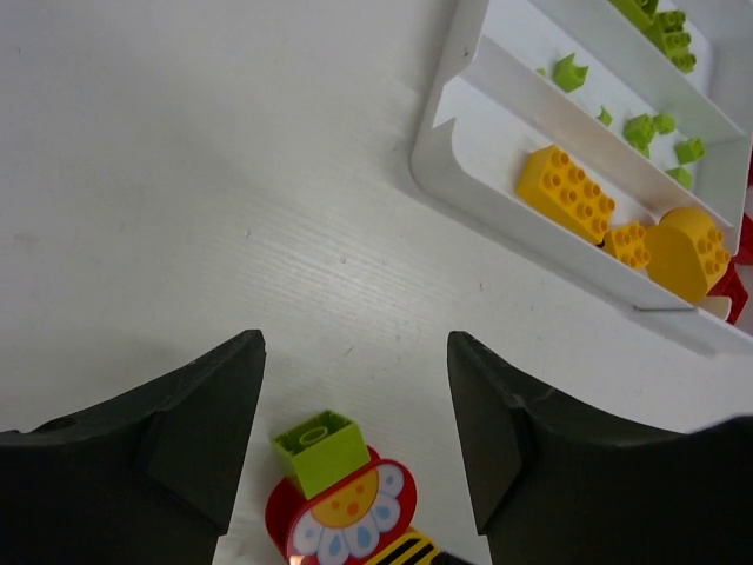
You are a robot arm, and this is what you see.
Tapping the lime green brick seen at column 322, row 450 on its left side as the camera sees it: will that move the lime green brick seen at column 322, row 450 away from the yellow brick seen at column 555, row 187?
No.
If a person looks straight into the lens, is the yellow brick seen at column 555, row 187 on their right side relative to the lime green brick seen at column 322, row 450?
No.
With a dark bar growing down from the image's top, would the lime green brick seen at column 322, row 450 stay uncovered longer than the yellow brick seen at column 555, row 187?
Yes.
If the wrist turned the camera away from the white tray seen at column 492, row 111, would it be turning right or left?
Left.
